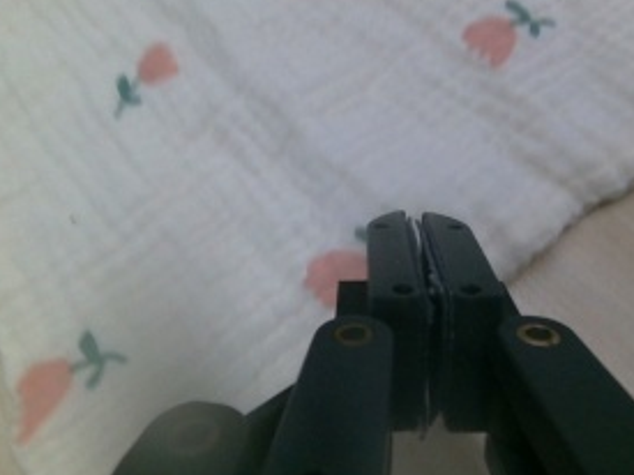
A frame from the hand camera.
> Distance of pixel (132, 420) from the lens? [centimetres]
Its depth is about 12.2cm.
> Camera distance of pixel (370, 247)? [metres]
Depth: 0.090m.
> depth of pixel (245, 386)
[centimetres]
Roughly 11.7cm from the viewpoint.
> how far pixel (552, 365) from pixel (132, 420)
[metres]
That's roughly 0.098m.
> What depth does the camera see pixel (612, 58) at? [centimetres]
It's about 13.1cm away.
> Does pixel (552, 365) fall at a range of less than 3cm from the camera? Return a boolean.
false
